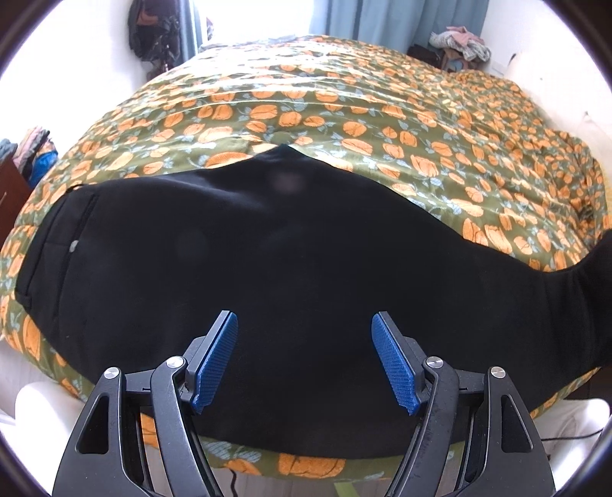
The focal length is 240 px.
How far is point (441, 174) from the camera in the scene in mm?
296

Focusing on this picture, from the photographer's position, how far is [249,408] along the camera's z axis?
0.121 meters

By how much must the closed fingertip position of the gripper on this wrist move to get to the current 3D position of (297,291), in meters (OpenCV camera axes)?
(-0.004, -0.009, 0.029)

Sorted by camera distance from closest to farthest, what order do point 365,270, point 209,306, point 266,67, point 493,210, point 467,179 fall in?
point 209,306 → point 365,270 → point 493,210 → point 467,179 → point 266,67

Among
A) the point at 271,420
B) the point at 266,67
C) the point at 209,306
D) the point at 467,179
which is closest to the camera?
the point at 271,420

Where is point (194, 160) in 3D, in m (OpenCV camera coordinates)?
(-0.133, -0.113, 0.252)

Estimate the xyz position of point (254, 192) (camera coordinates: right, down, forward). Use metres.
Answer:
(-0.042, -0.052, 0.196)

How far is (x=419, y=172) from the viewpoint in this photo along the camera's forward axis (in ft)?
0.937

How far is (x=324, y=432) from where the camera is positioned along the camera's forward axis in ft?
0.386

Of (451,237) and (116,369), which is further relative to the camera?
(451,237)

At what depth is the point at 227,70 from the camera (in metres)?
0.490

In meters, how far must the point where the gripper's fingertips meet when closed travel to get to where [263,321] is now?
0.032

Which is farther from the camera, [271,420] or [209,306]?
[209,306]

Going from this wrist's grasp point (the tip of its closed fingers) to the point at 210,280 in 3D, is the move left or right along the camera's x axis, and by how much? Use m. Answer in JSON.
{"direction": "left", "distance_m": 0.065}

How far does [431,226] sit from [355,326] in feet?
0.379

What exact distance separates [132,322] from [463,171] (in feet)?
1.544

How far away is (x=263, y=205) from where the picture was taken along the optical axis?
0.623 feet

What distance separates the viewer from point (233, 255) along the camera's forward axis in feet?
0.551

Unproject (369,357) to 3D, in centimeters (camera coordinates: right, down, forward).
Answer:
(4.4, 6.9, 14.1)

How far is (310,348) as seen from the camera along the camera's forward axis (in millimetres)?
142

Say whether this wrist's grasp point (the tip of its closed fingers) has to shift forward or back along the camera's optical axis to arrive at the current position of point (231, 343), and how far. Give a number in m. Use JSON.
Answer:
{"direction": "back", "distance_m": 0.024}

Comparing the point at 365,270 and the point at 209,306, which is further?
the point at 365,270

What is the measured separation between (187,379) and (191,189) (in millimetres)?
164

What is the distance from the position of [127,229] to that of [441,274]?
0.930 ft

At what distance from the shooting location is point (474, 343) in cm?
14.7

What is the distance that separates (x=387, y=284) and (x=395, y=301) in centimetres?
1.5

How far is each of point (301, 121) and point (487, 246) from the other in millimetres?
317
